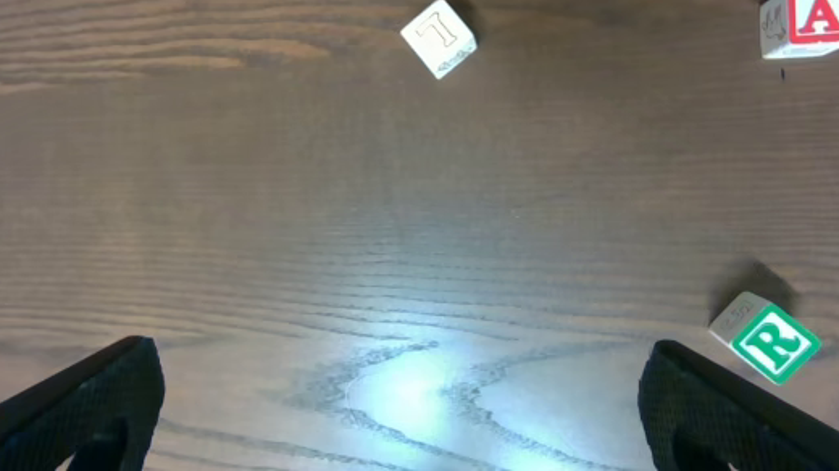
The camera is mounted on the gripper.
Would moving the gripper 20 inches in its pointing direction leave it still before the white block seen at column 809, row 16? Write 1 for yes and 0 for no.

0

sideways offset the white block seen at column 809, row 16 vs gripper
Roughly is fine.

Right 8 inches.

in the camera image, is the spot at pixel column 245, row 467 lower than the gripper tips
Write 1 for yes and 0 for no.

1.

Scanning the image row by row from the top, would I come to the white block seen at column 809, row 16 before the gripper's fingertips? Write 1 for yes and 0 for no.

1.

